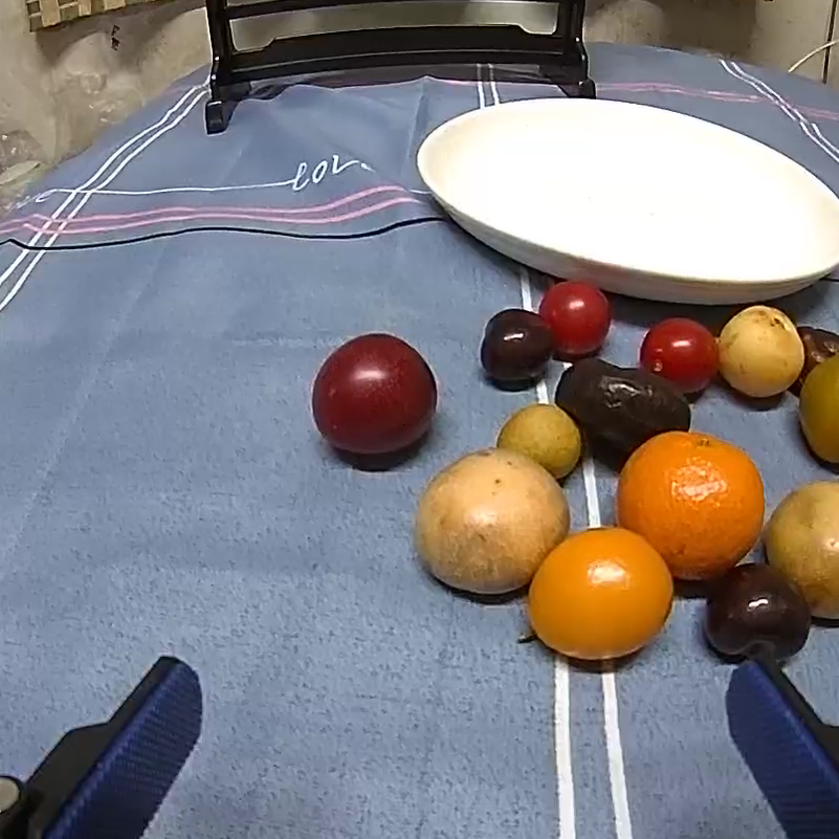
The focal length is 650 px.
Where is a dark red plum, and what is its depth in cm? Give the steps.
Location: (374, 394)
Edge pixels: (322, 436), (426, 362)
Span in pixels = √((426 - 322)² + (436 - 362)²) = 128 px
Real span ≈ 4.2 cm
Depth = focal length × real span / span in pixels = 650 × 4.2 / 128 = 21.3 cm
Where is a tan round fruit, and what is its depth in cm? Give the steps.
Location: (491, 522)
Edge pixels: (440, 582), (536, 461)
Span in pixels = √((536 - 440)² + (582 - 461)²) = 154 px
Real span ≈ 4.5 cm
Depth = focal length × real span / span in pixels = 650 × 4.5 / 154 = 19.0 cm
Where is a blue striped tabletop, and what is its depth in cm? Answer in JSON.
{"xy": [96, 493], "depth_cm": 21.2}
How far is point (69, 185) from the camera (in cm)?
38.0
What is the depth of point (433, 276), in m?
0.303
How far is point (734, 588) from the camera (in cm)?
16.7
